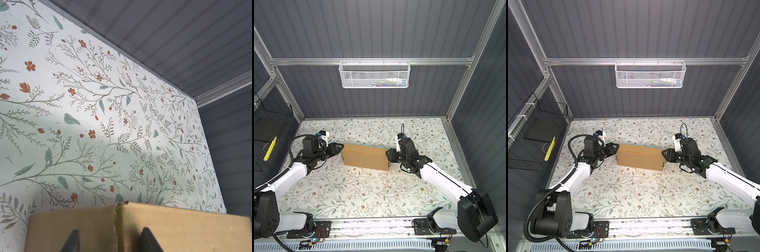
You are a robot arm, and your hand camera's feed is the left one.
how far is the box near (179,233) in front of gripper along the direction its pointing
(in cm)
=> Around 1.5 centimetres to go.
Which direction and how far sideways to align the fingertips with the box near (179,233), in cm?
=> It's 5.0 centimetres right.
